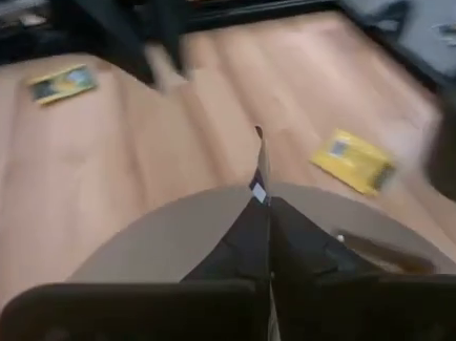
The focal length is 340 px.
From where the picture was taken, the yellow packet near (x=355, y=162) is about 0.36 m away.
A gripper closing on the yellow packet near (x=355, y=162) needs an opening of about 0.07 m.
